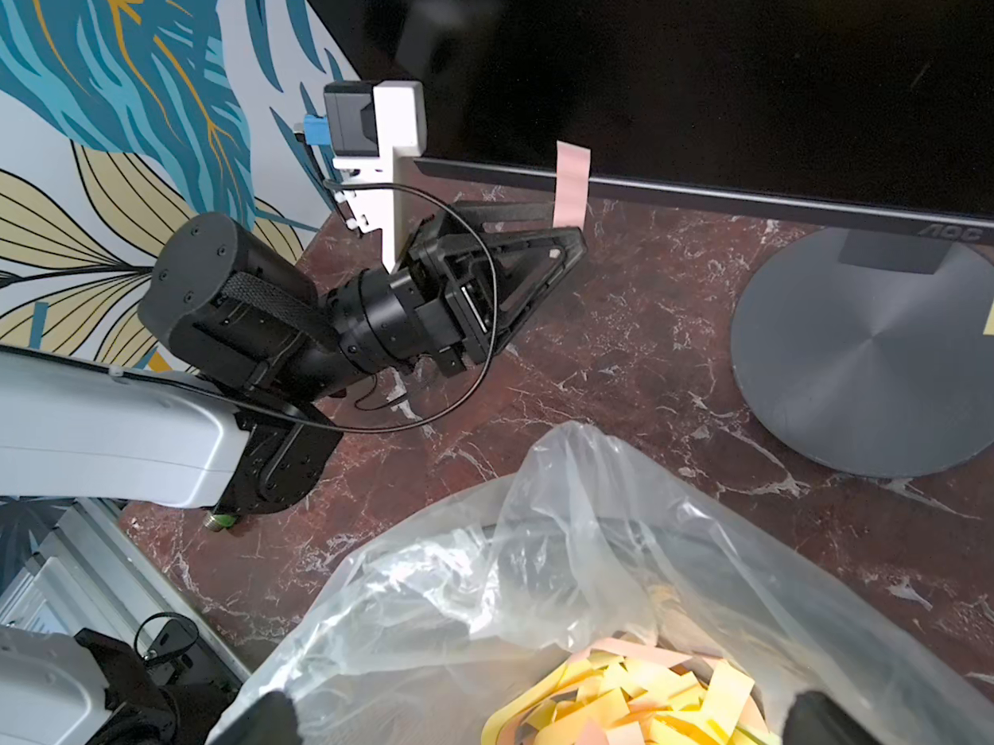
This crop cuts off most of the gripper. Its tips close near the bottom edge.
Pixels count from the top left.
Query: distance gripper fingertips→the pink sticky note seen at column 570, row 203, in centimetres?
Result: around 27.5 centimeters
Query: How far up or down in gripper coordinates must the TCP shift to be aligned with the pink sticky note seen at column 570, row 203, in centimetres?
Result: 5.0 centimeters up
